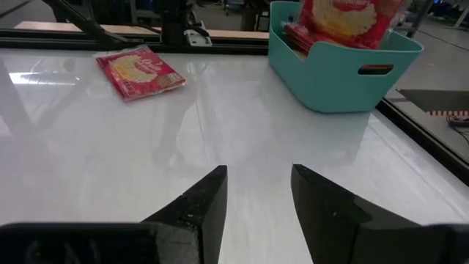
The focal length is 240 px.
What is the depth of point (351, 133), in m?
0.368
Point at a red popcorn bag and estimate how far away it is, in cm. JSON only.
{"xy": [141, 76], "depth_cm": 39.9}
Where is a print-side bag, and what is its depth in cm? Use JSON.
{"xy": [352, 21], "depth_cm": 38.1}
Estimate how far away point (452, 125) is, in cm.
205.4
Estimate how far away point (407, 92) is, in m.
2.463
